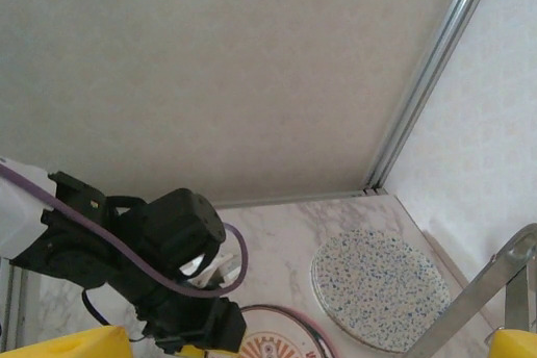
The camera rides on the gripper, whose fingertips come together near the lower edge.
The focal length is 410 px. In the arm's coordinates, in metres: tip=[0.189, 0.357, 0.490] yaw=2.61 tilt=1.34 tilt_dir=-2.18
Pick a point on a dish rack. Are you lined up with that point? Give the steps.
Dish rack: pixel (535, 260)
Where the gripper would land if lowered vertically: below the picture
Error right in the picture ≈ 0.173 m
Error up in the picture ≈ 0.128 m
Picture right, in the arm's axes = (cos(yaw), sin(yaw)) = (cos(2.61), sin(2.61)) = (-0.862, 0.507)
Picture up, in the arm's axes = (-sin(yaw), cos(yaw)) = (-0.507, -0.862)
Move = error right * picture right + error up * picture up = 0.173 * (-0.862, 0.507) + 0.128 * (-0.507, -0.862) = (-0.214, -0.023) m
Goal = tip + move = (0.189, 0.357) + (-0.214, -0.023) = (-0.025, 0.334) m
Distance to move = sqrt((-0.214)^2 + (-0.023)^2) = 0.215 m
Lined up (within 0.02 m)? 0.215 >= 0.02, so no
